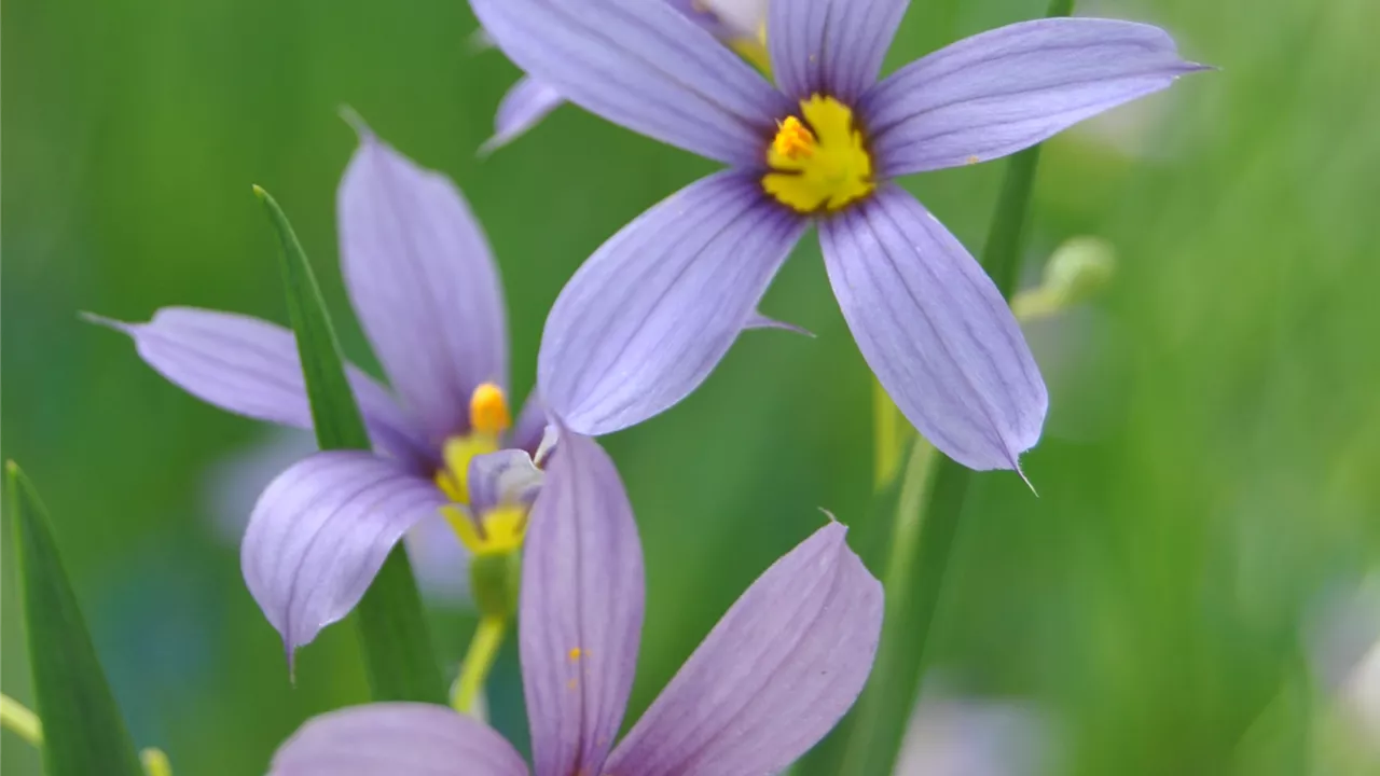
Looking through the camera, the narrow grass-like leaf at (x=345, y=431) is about six centimetres away.
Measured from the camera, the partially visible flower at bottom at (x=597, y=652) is five centimetres away.
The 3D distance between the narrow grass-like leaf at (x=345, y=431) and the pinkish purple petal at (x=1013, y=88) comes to two centimetres.
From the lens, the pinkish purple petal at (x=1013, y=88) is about six centimetres away.
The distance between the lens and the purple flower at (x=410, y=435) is seven centimetres.
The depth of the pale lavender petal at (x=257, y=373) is six centimetres.
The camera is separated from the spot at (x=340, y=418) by six centimetres.
